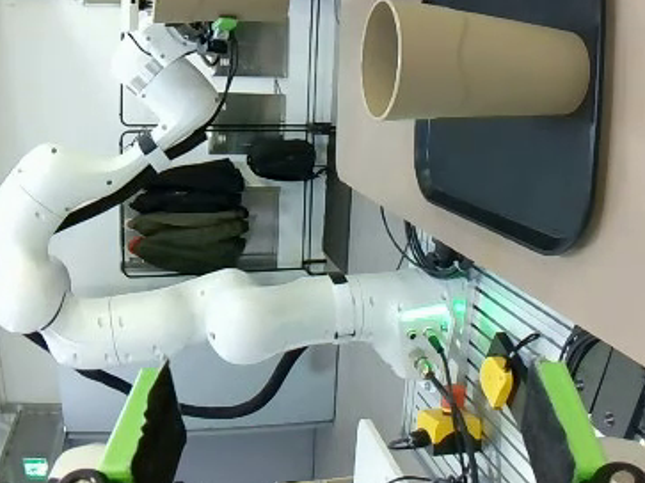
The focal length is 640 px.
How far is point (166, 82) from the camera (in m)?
0.917
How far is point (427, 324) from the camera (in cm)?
97.1
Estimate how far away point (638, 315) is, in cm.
40.5
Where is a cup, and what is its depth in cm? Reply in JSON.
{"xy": [432, 59], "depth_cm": 40.6}
